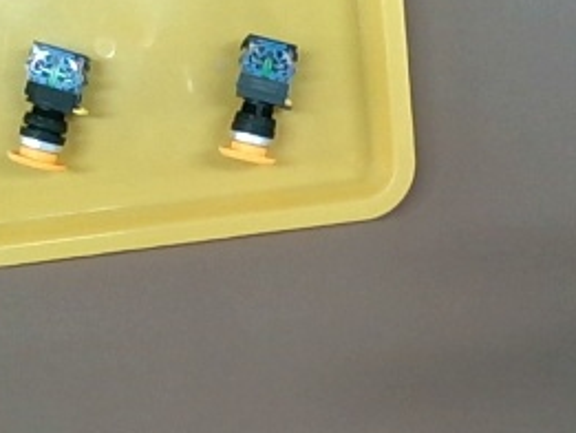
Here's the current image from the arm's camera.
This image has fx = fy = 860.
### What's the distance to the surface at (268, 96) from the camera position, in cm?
56.2 cm

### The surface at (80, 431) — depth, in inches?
24.6 in

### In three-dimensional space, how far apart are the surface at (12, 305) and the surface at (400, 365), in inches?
11.2 in

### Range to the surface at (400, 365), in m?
0.630 m

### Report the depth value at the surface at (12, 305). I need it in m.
0.606 m

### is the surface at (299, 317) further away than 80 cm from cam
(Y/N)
N

